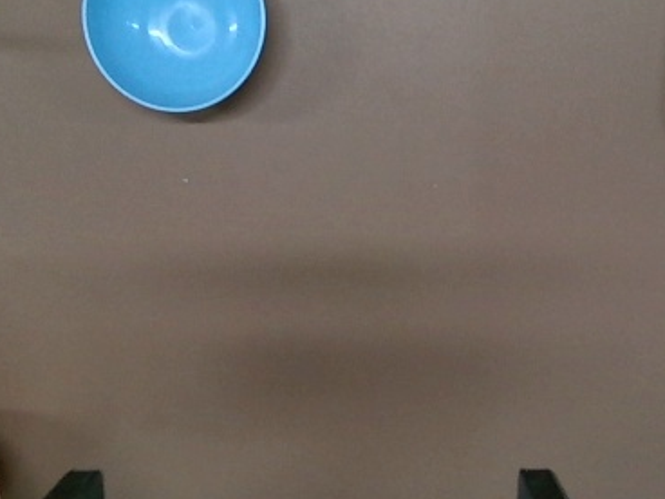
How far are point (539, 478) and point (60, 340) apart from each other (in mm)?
552

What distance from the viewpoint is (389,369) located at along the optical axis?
1.990 ft

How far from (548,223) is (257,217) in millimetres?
241

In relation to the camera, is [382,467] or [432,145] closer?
[432,145]

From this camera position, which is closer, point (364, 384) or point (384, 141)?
point (384, 141)

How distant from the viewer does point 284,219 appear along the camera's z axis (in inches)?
23.03

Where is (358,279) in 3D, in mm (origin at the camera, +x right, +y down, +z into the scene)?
(23, 25, 592)

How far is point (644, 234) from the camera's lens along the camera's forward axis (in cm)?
57.1

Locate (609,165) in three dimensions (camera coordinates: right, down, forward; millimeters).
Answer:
(227, -69, 561)

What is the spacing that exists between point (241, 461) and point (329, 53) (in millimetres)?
362

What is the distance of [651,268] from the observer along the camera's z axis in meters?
0.576

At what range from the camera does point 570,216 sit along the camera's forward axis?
57.1 centimetres

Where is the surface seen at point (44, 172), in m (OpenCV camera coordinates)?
(-0.240, -0.064, 0.588)

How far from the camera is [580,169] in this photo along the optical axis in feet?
1.846

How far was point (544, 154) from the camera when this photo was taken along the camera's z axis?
0.562 meters

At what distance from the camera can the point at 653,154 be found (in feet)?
1.828

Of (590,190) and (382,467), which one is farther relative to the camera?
(382,467)

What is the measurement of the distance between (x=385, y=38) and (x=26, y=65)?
29.3cm

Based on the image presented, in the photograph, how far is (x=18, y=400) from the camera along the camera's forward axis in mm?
632

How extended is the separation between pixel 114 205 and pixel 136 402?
17.5 centimetres

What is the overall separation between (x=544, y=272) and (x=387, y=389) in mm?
168
